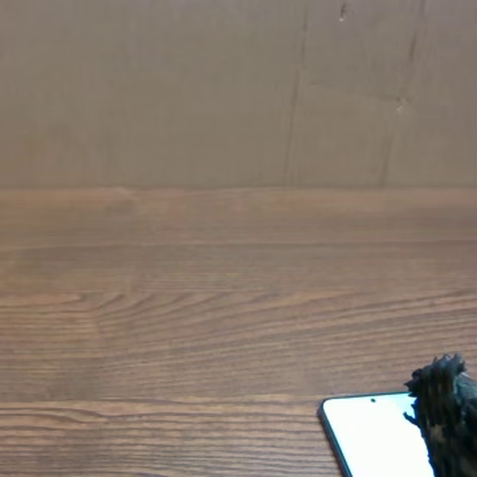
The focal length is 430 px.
**Fingertips to the phone at pixel x=376, y=441, what's the distance?**
23.1 cm

